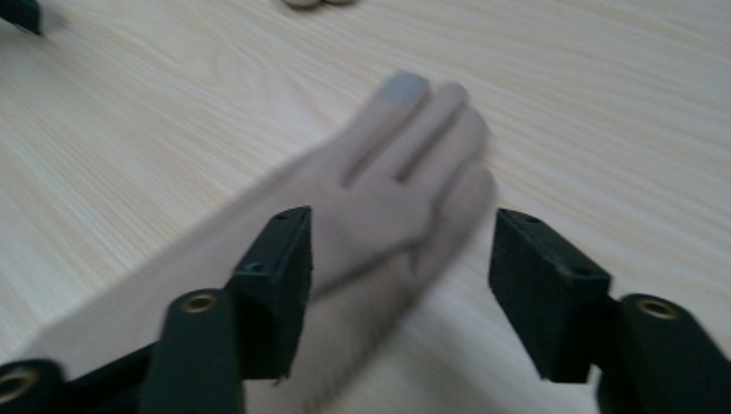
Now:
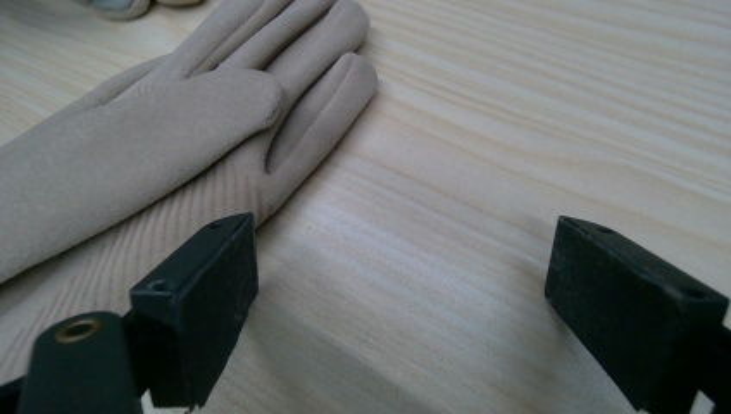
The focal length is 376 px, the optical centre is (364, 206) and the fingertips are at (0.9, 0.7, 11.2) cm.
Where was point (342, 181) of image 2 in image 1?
[461, 275]
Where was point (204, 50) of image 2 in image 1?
[356, 154]
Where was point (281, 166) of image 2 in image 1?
[423, 266]
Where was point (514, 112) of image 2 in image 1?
[611, 224]
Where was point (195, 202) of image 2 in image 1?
[358, 294]
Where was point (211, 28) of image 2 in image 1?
[361, 133]
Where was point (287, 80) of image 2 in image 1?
[426, 190]
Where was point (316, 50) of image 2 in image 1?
[447, 160]
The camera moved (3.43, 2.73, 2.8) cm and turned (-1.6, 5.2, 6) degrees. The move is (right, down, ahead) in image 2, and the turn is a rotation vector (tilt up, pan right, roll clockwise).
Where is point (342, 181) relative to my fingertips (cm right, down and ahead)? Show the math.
Same point in image 1: (461, 275)
Lens distortion: small
Without the rotation = (461, 275) rotated by (1.6, -5.2, -6) degrees = (431, 254)
Disparity in x = 431 - 342 = 89 px
Pixels from centre = 431 - 364 = 67 px
Depth = (focal length * move right - pixels from centre * move ahead) / disparity = (376 * 3.43 - 67 * 2.8) / 89 = (1289.68 - 187.6) / 89 = 1102.08 / 89 = 12.4 cm
Right of the camera = (x - centre x) * depth / focal length = (342 - 364) * 12.4 / 376 = -0.7 cm
Down from the camera = (y - centre y) * depth / focal length = (181 - 206) * 12.4 / 376 = -0.8 cm
From the fingertips = (right, down, depth) - fingertips = (-0.7, -0.8, 12.4) - (0.9, 0.7, 11.2) = (-1.6, -1.5, 1.2) cm
Between the fingers? no
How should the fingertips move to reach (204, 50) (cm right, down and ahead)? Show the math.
Same point in image 1: (356, 154)
Lens distortion: small
Without the rotation = (356, 154) rotated by (1.6, -5.2, -6) degrees = (316, 146)
Disparity in x = 316 - 204 = 112 px
Pixels from centre = 316 - 364 = -48 px
Depth = (focal length * move right - pixels from centre * move ahead) / disparity = (376 * 3.43 - (-48) * 2.8) / 112 = (1289.68 - (-134.4)) / 112 = 1424.08 / 112 = 12.7 cm
Right of the camera = (x - centre x) * depth / focal length = (204 - 364) * 12.7 / 376 = -5.4 cm
Down from the camera = (y - centre y) * depth / focal length = (50 - 206) * 12.7 / 376 = -5.3 cm
From the fingertips = (right, down, depth) - fingertips = (-5.4, -5.3, 12.7) - (0.9, 0.7, 11.2) = (-6.3, -6.0, 1.5) cm
Between the fingers? no
